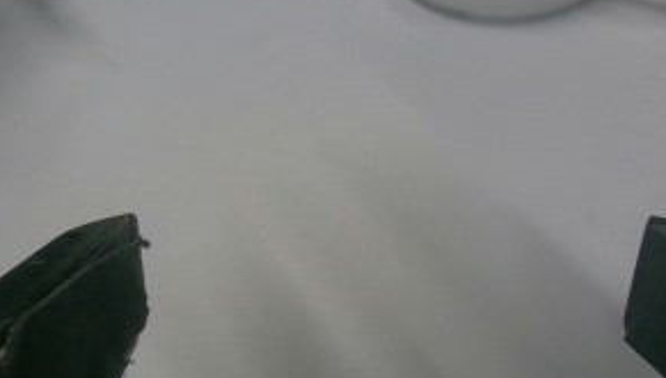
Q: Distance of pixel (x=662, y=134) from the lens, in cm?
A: around 18.8cm
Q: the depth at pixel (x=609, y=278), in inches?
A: around 6.1in
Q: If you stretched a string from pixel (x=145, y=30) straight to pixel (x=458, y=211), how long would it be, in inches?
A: around 7.5in
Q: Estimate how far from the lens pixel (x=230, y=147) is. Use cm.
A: around 20.8cm
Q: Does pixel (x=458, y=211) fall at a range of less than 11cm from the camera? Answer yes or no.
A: no
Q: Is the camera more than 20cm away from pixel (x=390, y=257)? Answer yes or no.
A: no
